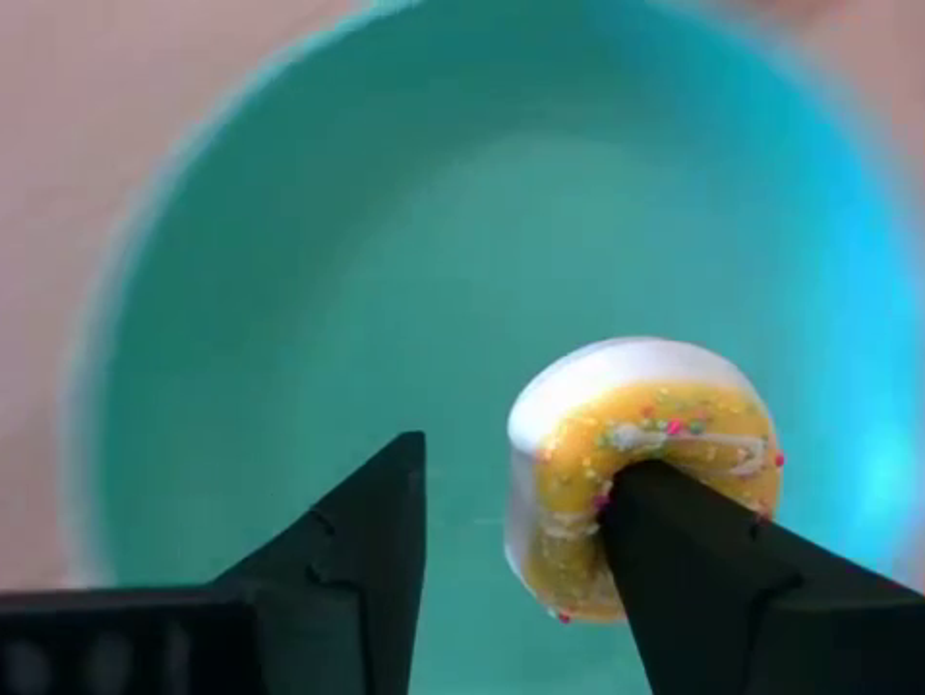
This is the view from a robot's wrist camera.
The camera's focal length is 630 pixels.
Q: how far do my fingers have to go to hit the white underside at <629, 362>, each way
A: right: 0.6 in / up: 0.9 in / back: 0.4 in
